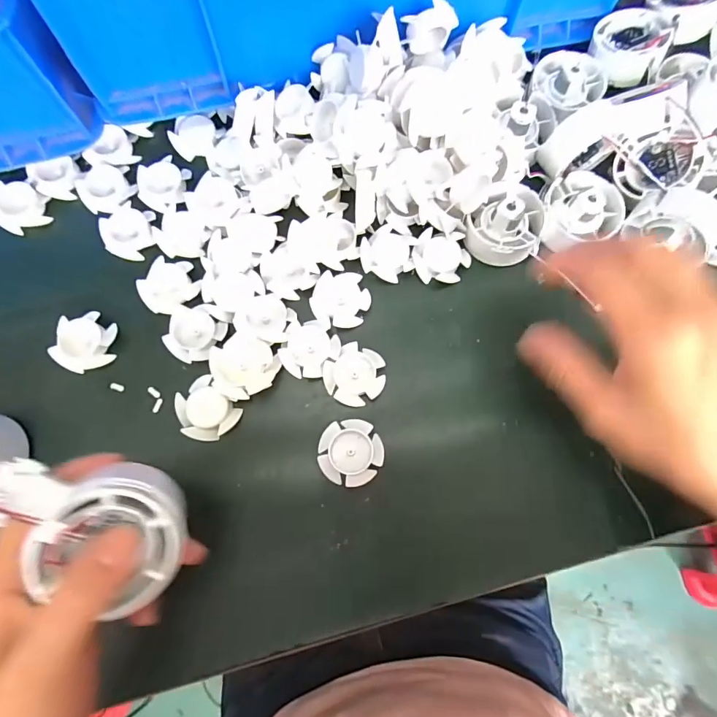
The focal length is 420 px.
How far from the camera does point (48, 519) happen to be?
6.91 inches

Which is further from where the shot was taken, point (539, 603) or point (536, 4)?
point (539, 603)

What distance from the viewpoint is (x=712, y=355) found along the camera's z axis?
180 mm

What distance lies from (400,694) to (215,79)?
49.3 cm

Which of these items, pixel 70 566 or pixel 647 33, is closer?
pixel 70 566

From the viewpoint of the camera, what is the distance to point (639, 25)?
1.060ft

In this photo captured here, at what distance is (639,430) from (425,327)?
145mm

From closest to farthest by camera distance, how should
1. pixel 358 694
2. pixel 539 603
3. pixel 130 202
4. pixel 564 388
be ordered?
pixel 564 388 < pixel 130 202 < pixel 358 694 < pixel 539 603

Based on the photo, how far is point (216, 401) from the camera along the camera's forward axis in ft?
0.920

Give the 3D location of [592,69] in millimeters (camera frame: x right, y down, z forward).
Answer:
(182, -225, 330)

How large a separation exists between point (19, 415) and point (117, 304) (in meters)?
0.095

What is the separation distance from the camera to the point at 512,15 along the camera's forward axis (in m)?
0.314

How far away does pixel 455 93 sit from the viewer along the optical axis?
286 mm

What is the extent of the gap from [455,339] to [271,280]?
13.7 centimetres

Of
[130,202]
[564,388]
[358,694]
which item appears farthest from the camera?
[358,694]

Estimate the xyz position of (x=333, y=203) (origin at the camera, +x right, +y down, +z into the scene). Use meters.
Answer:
(-0.019, -0.115, 0.313)

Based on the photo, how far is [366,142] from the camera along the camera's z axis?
0.943 feet

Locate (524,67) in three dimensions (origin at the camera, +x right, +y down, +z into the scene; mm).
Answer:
(129, -226, 329)

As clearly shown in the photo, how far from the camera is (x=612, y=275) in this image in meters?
0.198

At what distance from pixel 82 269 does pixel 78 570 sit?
224mm

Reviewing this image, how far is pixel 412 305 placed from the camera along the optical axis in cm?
30.4

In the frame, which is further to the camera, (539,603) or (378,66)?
(539,603)

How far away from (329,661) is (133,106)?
0.489 meters
